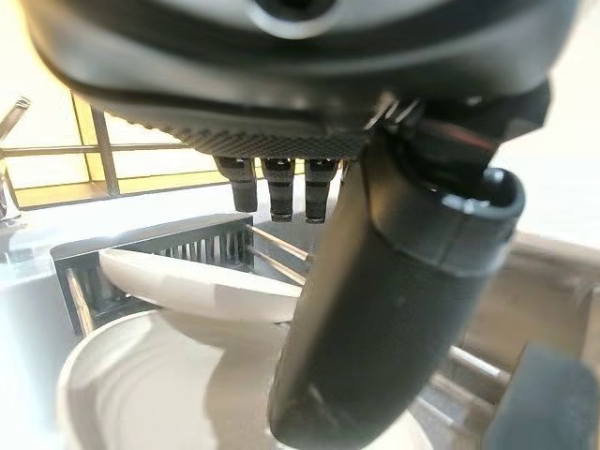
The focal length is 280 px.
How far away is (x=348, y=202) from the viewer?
0.063m

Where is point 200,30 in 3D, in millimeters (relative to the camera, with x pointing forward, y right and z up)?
(45, -18, 33)

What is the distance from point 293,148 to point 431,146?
0.037 meters

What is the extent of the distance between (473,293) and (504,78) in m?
0.042

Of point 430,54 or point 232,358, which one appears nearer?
point 430,54

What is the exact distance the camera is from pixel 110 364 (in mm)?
184

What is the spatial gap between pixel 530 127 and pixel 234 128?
0.203ft

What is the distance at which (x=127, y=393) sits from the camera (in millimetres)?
176

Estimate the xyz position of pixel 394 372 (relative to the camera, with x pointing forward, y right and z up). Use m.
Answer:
(0.067, 0.019, -0.032)

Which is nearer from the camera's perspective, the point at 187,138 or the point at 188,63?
the point at 188,63

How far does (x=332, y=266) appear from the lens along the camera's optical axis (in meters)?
0.067

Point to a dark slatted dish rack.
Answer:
(142,247)

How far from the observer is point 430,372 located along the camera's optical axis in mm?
70

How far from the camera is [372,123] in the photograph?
0.198ft

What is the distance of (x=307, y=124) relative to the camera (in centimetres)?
6.3

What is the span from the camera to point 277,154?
8.3 centimetres

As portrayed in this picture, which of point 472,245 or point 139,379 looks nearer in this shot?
point 472,245
